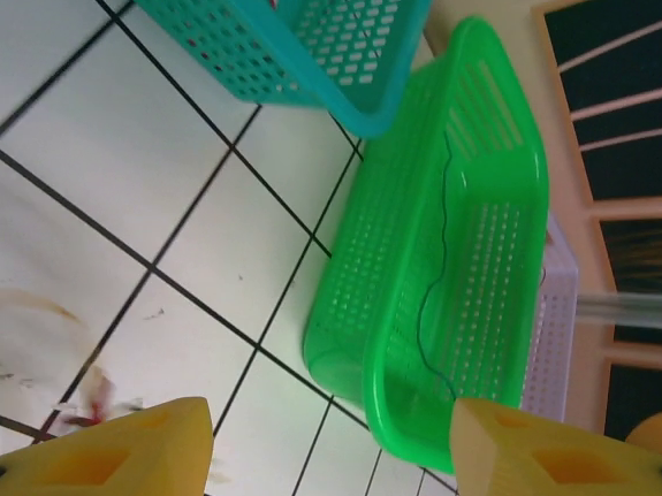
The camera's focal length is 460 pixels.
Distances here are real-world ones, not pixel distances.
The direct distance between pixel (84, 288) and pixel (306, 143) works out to 0.201 metres.
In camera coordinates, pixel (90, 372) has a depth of 0.237 metres.
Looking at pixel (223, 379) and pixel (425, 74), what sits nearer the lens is pixel (223, 379).
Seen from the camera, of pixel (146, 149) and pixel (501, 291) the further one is pixel (501, 291).
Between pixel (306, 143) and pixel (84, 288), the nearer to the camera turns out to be pixel (84, 288).
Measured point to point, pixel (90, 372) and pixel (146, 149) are 0.128 metres apart.
